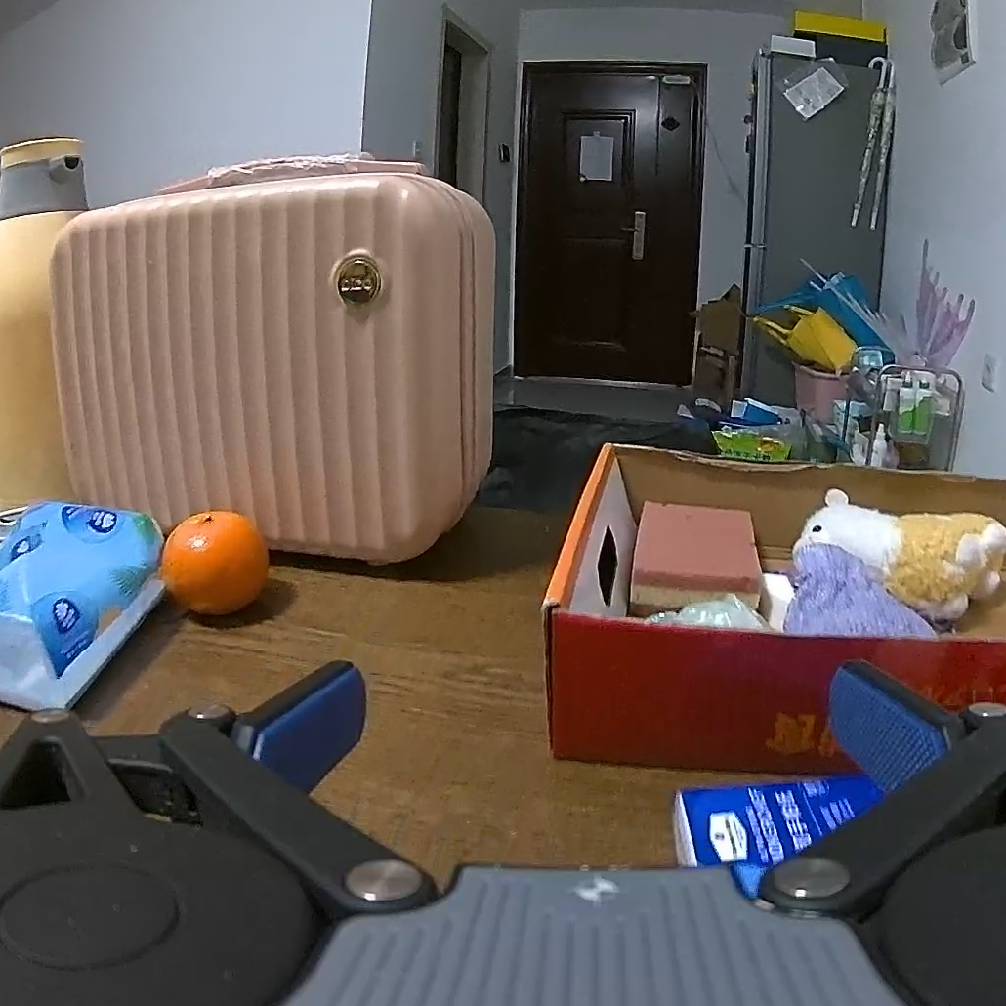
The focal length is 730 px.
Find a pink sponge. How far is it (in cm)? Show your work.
Pixel: (692, 552)
Endpoints: (633, 558), (760, 565)
Span in pixels = √((760 − 633)² + (565 − 558)²) = 127 px
True span ≈ 7.1 cm
Distance from the camera = focal length × true span ÷ span in pixels = 730 × 7.1 ÷ 127 = 40.8 cm
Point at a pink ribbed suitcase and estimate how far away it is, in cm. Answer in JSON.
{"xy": [274, 336], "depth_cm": 38.4}
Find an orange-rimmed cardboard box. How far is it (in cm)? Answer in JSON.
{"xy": [639, 692], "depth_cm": 26.7}
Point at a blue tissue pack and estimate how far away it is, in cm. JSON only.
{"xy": [25, 627], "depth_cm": 24.7}
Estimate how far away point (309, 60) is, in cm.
225.8
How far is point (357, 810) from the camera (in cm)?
24.8
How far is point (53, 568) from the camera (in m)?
0.286
